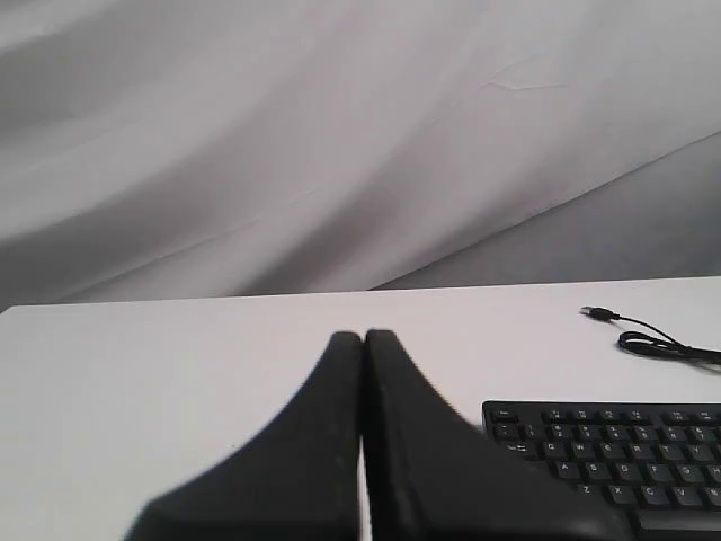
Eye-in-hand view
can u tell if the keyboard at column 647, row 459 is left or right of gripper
right
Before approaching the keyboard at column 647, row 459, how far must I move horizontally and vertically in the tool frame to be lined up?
5.9 inches to the right, 5.4 inches down
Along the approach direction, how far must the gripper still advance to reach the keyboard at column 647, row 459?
5.3 inches
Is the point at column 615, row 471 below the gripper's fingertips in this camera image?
yes
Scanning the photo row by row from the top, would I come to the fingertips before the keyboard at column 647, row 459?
yes
